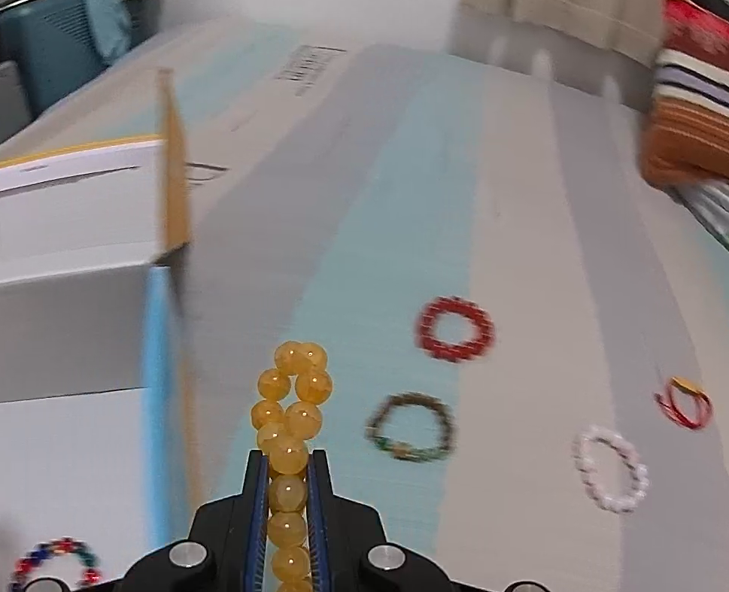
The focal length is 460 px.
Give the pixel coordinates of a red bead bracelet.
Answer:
(454, 329)

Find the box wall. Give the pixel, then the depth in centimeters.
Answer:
(159, 390), 19.5 centimeters

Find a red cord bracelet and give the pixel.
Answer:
(684,397)

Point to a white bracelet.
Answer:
(611, 470)

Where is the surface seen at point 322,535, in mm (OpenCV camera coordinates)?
(-7, 45, 79)

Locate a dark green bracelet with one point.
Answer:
(411, 427)

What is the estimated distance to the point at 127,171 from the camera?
43.4 centimetres

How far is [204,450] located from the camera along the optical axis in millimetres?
292

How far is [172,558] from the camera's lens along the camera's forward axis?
0.209 ft

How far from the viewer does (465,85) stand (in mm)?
932

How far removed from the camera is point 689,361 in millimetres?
433

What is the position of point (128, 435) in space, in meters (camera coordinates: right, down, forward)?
(-0.167, 0.097, 0.289)

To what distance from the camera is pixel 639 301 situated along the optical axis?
499mm

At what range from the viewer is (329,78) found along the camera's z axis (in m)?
0.881

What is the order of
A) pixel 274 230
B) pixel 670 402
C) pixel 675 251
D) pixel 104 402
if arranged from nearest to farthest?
pixel 104 402 < pixel 670 402 < pixel 274 230 < pixel 675 251

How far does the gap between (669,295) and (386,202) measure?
1.306 feet

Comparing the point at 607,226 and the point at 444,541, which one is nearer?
the point at 444,541

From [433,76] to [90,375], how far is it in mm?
923

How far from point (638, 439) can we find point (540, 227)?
1.035ft

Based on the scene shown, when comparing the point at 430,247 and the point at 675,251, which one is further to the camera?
the point at 675,251

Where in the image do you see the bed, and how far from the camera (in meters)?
[505, 201], 0.613 meters

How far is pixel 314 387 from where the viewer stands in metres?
0.125

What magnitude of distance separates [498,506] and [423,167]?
19.23 inches
